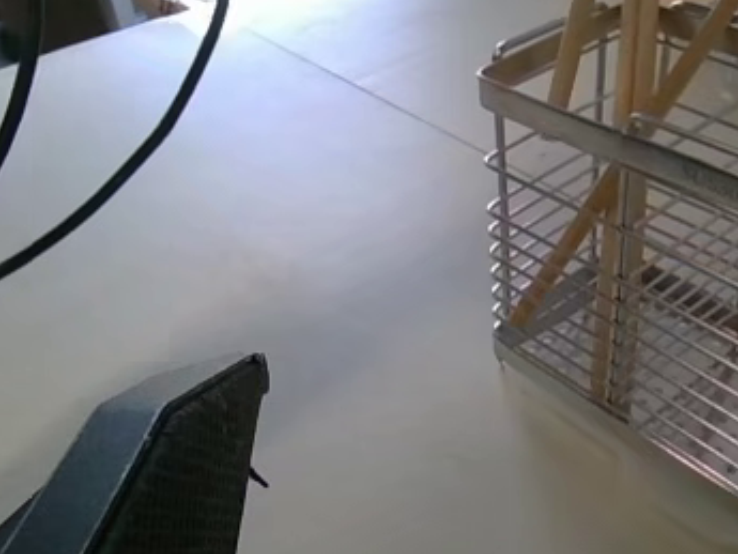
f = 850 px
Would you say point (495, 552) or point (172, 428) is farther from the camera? point (495, 552)
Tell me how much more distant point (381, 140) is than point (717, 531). 10.4 inches
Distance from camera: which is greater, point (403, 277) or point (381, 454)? point (403, 277)
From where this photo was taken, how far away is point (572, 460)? 12.8 inches
